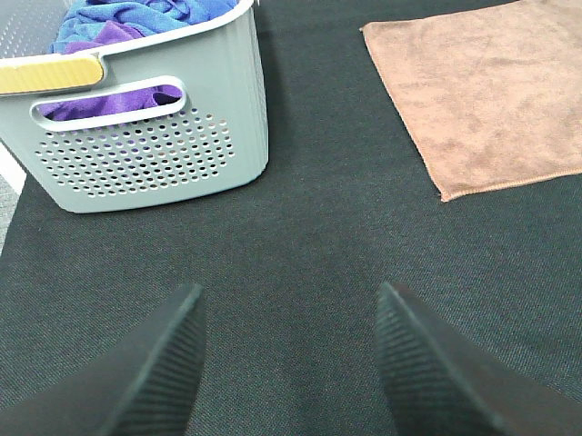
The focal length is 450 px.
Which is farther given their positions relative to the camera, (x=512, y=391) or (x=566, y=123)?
(x=566, y=123)

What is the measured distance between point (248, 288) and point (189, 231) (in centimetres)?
9.1

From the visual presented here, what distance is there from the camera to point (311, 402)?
331 mm

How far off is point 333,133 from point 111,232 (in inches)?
10.28

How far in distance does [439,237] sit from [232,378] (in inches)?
8.63

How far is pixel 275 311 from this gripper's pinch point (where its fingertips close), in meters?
0.27

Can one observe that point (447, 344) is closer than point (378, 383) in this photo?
Yes

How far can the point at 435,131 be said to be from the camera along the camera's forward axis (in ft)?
1.66

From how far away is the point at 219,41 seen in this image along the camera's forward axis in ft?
1.10

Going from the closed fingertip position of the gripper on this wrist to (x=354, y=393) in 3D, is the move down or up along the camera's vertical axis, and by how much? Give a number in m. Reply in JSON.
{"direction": "down", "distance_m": 0.112}

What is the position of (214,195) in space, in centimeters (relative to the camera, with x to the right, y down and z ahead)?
(-7.9, -0.3, 46.9)

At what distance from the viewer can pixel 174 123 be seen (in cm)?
38.0

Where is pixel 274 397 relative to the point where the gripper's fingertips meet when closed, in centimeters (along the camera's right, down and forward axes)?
(-1.1, 11.7, 21.5)

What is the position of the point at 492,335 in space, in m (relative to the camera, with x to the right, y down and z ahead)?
(0.158, 0.107, 0.352)

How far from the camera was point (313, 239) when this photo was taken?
0.42 m

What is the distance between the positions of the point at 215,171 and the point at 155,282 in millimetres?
117

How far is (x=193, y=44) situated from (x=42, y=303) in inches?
10.41

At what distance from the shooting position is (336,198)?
0.45 m

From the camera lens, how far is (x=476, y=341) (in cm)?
35.0

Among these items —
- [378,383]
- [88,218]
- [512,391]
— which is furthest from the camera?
[88,218]

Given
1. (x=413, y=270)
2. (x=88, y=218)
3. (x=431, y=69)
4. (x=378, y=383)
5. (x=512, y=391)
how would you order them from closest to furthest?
(x=512, y=391)
(x=378, y=383)
(x=413, y=270)
(x=88, y=218)
(x=431, y=69)

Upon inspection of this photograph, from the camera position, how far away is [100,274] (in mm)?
418

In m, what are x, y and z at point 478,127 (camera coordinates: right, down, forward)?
(0.210, -0.078, 0.502)

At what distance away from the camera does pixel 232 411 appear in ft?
1.09

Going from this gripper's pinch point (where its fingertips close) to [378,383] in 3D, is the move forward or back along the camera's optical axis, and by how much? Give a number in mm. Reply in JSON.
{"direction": "forward", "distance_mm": 215}

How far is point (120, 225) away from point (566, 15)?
64.9cm

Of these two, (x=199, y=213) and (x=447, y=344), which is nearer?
(x=447, y=344)
